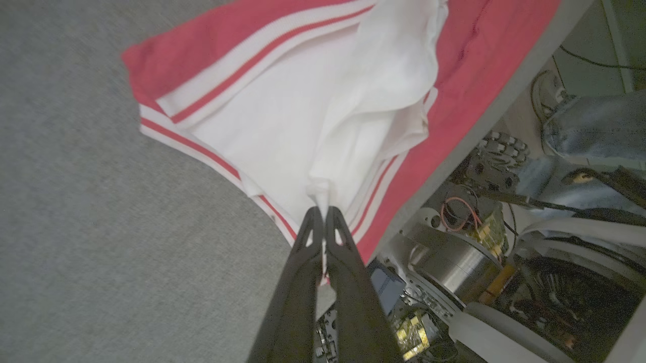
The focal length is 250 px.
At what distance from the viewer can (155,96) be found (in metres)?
0.128

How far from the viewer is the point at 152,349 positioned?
0.527ft

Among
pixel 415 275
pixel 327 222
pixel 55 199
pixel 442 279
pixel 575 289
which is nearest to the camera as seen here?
pixel 327 222

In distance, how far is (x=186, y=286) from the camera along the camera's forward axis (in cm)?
15.9

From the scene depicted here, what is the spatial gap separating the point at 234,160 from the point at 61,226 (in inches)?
3.92

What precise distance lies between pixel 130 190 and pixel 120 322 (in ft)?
0.284

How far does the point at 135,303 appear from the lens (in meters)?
0.149

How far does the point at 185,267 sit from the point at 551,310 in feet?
1.231

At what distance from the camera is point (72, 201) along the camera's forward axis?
0.127 m

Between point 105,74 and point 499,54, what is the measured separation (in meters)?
0.292

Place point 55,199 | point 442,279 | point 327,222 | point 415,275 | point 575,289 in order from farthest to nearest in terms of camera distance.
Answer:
point 415,275 → point 442,279 → point 575,289 → point 55,199 → point 327,222

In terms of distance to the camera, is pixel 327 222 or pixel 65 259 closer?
pixel 327 222

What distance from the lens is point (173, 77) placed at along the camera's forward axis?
5.02 inches

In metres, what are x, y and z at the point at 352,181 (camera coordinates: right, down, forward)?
(0.014, -0.005, 0.117)

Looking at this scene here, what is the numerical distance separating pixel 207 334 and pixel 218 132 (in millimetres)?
143

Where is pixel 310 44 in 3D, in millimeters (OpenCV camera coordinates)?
(-7, -87, 143)

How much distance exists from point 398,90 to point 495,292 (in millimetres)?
348

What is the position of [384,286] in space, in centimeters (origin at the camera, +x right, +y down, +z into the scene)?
(11.1, 17.1, 44.2)

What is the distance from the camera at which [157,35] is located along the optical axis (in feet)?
0.406

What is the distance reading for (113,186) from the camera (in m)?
0.132

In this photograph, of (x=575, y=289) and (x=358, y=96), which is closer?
(x=358, y=96)

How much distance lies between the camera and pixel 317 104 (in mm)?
146

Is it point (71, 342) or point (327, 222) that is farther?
point (71, 342)
